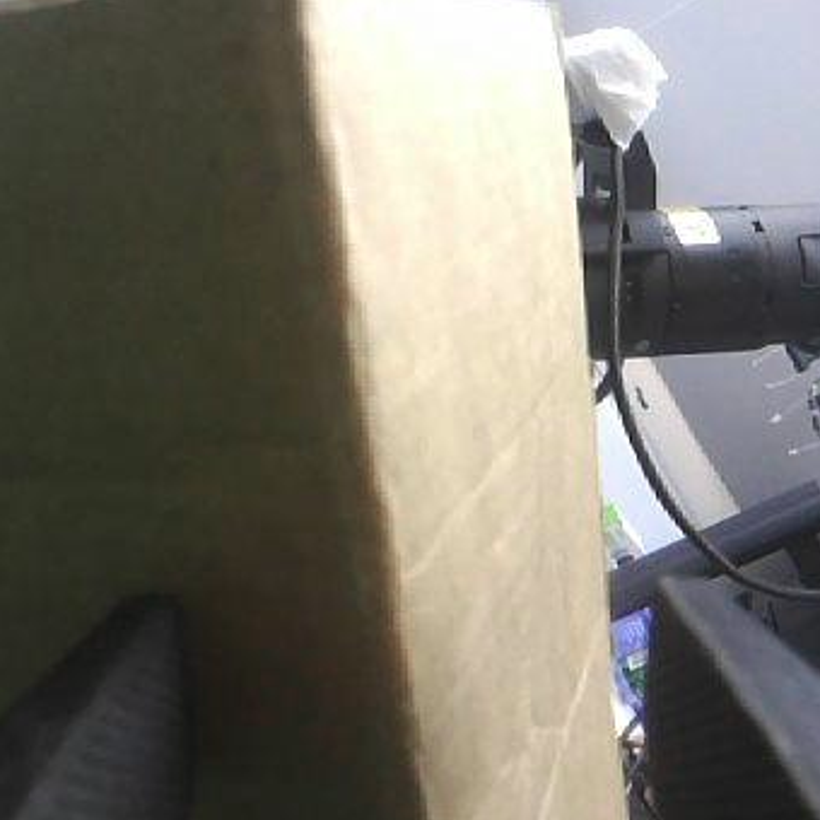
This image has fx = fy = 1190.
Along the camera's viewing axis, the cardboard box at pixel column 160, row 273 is 11 centimetres out.
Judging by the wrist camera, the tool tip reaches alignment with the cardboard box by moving up.
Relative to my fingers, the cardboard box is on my left.
